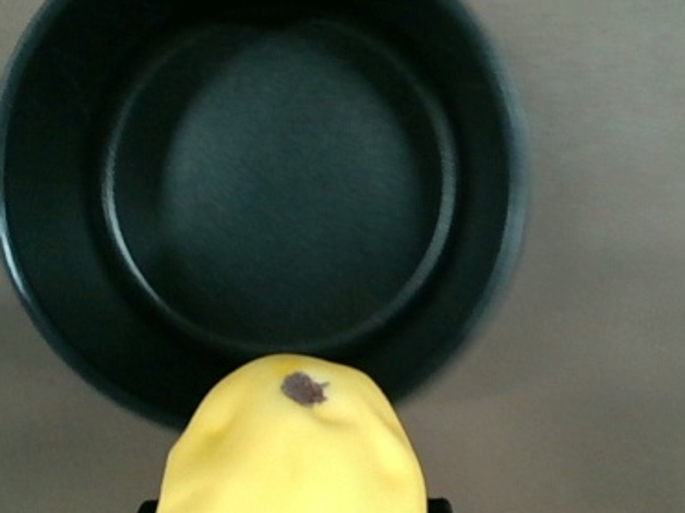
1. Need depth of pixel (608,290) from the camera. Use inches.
Close to 12 inches.
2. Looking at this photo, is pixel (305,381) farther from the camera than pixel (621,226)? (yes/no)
no
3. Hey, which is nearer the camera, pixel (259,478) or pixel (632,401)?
pixel (259,478)
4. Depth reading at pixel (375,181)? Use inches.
I'd estimate 12 inches.
